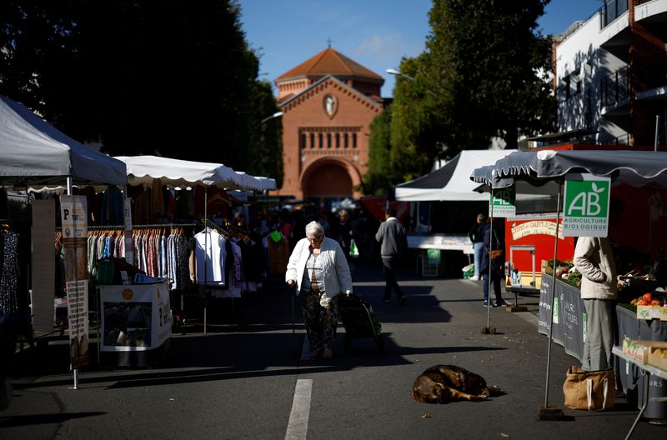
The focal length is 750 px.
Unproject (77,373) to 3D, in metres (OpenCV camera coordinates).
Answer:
(-2.68, 1.61, 7.80)

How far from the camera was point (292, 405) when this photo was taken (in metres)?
7.07

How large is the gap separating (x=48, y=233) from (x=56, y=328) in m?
3.50

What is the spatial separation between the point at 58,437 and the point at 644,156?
648cm

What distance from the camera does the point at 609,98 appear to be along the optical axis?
26281mm

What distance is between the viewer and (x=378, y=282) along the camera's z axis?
795 inches

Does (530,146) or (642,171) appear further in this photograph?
(530,146)

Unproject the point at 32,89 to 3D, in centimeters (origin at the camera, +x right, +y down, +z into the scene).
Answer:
(-745, -323, 1852)

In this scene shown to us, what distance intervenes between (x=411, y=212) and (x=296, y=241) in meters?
6.47

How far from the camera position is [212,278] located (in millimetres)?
12062

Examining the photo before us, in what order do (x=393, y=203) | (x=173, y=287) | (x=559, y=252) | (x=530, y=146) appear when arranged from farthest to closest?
(x=393, y=203)
(x=530, y=146)
(x=559, y=252)
(x=173, y=287)

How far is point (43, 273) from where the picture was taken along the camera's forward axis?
29.1 feet

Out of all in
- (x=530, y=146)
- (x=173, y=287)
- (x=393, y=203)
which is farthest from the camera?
(x=393, y=203)

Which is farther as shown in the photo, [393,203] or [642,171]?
[393,203]

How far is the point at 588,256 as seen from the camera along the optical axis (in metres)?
7.34

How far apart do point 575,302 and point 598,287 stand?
164 cm

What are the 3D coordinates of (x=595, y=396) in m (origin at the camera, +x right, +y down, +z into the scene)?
(2.37, 1.59, 6.75)

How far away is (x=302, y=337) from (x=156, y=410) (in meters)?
4.13

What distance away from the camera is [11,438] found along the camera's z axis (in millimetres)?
6074

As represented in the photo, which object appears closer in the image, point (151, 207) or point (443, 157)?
point (151, 207)

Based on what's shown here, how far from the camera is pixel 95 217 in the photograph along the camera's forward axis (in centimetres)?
1406

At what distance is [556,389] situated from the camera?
767 cm

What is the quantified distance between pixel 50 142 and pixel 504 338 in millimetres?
6688
